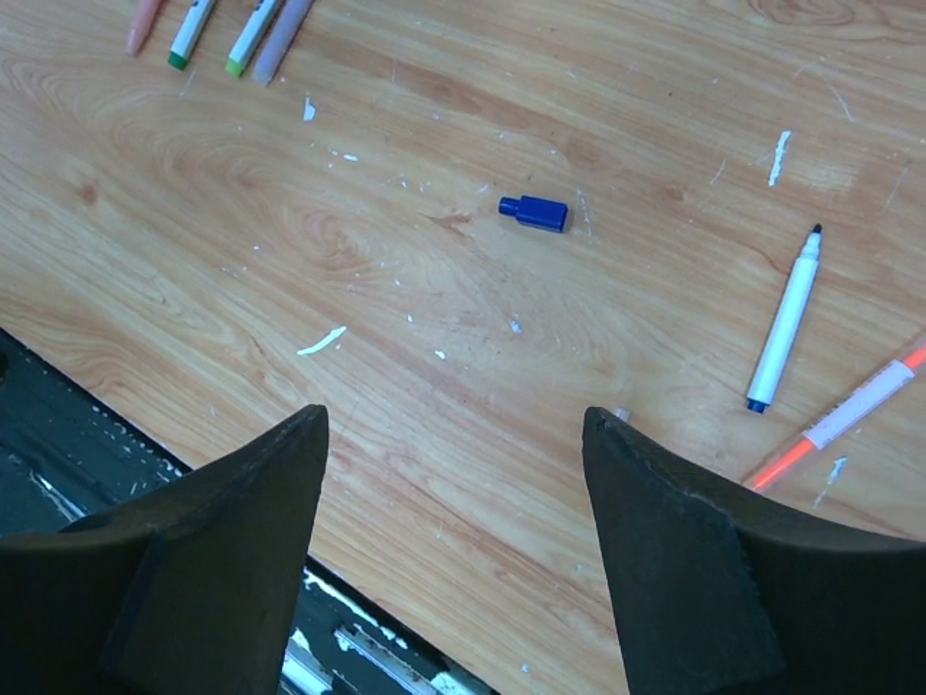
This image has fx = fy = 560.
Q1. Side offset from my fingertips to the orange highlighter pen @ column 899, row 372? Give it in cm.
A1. right by 19.1 cm

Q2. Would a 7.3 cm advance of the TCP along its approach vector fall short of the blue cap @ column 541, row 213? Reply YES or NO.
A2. YES

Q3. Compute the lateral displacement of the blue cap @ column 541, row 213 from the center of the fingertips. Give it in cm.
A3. right by 4.7 cm

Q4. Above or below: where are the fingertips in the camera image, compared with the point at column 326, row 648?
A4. above

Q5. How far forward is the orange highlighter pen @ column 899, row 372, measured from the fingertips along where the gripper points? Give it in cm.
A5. 6.0 cm

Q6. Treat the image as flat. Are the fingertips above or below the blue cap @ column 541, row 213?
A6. below

